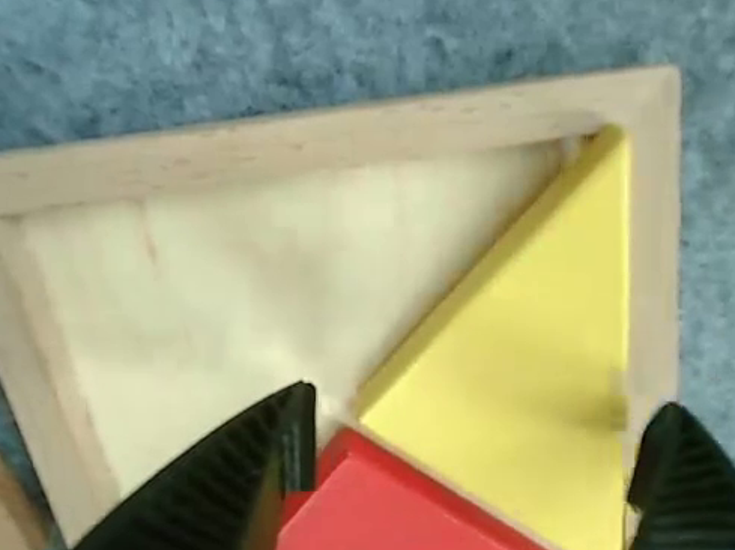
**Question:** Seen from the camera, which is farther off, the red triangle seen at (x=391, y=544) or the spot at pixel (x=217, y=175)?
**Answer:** the red triangle seen at (x=391, y=544)

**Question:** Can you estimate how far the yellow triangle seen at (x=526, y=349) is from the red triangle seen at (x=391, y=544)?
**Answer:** 49mm

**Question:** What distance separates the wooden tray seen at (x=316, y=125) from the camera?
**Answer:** 111mm

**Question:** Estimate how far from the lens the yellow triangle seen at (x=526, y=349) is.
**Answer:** 121mm

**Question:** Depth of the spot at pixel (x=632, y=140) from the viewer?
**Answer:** 110mm

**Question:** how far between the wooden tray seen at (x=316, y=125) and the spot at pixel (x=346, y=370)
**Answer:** 48mm

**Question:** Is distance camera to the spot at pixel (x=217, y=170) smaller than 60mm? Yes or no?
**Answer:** no

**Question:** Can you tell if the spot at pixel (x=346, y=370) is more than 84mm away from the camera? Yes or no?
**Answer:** yes

